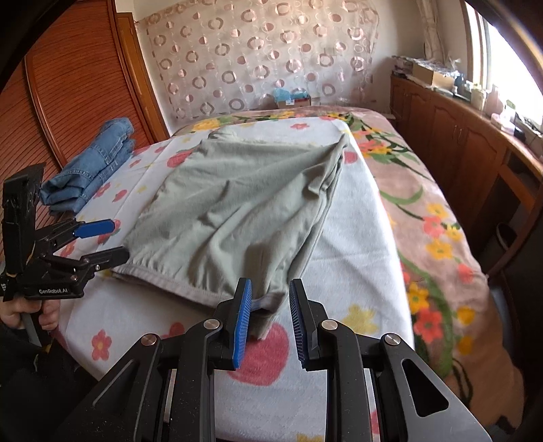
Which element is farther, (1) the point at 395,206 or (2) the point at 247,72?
(2) the point at 247,72

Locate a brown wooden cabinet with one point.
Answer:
[451,136]

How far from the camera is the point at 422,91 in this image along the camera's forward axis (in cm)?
102.2

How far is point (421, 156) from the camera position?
4.307 feet

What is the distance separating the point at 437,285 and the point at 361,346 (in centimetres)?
42.6

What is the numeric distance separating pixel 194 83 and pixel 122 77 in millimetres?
1095

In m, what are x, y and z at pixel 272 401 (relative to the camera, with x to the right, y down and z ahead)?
(0.003, 0.100, 0.106)

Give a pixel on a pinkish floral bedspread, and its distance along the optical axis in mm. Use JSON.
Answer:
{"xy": [438, 211], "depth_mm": 482}

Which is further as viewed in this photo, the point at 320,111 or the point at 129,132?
the point at 320,111

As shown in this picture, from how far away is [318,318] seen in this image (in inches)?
3.42

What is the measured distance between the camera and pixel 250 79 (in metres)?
1.703

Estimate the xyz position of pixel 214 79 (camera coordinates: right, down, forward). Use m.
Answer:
(-0.528, -1.570, 1.709)

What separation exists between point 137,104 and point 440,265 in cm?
166.0

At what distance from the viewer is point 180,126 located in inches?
83.29

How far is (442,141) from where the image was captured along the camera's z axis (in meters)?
0.993

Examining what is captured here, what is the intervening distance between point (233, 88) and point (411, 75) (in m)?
1.656

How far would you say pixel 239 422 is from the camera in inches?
3.93

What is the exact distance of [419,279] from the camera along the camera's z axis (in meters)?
0.370

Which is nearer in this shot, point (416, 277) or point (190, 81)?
point (416, 277)
